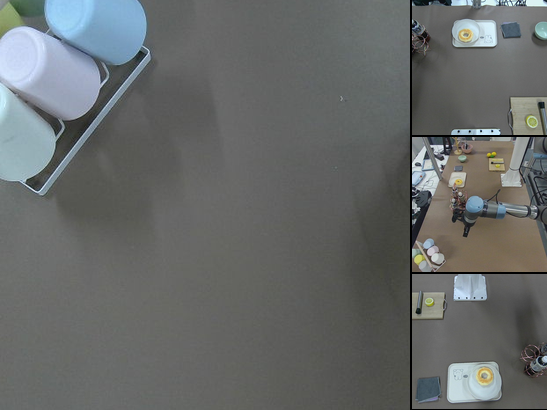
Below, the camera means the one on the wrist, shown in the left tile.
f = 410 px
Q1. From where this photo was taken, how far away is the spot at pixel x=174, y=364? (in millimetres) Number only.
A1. 444

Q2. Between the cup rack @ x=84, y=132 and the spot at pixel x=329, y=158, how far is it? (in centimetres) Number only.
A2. 29.7

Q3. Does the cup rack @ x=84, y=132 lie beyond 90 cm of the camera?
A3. No

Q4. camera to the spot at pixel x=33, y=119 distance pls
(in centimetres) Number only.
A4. 38.1

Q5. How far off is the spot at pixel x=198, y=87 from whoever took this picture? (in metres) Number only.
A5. 0.519

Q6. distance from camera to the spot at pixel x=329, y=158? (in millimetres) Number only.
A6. 500

